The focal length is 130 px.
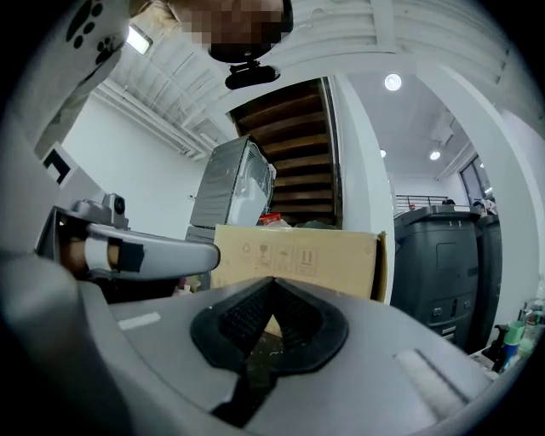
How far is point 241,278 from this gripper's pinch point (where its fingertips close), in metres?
0.31

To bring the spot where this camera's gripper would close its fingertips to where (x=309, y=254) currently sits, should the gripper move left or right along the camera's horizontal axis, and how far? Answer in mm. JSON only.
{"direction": "right", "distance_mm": 90}

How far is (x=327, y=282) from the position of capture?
0.27 m

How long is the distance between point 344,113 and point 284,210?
1749mm

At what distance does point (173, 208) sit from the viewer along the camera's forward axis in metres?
2.04

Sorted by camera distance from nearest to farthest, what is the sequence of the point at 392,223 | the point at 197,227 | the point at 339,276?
the point at 339,276 → the point at 392,223 → the point at 197,227

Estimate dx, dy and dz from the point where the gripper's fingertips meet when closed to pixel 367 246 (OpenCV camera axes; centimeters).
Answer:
(21.7, 1.7, 14.5)

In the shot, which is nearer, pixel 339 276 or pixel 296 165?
pixel 339 276

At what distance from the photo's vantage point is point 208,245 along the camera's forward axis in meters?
0.10

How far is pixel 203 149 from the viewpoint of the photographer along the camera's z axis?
2072 millimetres

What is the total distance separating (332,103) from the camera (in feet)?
4.22

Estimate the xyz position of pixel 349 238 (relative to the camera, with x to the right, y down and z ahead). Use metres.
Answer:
(0.171, 0.053, 0.269)

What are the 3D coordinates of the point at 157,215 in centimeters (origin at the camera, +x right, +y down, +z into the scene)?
(-202.9, -1.3, 176.6)

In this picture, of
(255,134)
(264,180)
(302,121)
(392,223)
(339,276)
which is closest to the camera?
(339,276)

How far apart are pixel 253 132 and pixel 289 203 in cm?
129.5

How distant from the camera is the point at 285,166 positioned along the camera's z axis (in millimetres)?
1795

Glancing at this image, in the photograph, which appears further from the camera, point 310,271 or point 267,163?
point 267,163

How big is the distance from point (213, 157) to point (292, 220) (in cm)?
173.7

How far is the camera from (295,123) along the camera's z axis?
135.6cm

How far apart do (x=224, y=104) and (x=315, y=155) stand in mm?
1352

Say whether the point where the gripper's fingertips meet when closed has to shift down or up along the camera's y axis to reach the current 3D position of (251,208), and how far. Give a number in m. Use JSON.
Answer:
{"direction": "up", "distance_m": 0.111}

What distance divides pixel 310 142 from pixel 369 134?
1.07m

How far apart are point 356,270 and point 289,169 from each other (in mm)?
1756

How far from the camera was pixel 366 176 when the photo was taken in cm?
47.8

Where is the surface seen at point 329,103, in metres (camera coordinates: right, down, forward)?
(0.714, -1.458, 1.280)

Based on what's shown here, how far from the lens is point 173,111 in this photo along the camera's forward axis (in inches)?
57.14

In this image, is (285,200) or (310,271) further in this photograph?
(285,200)
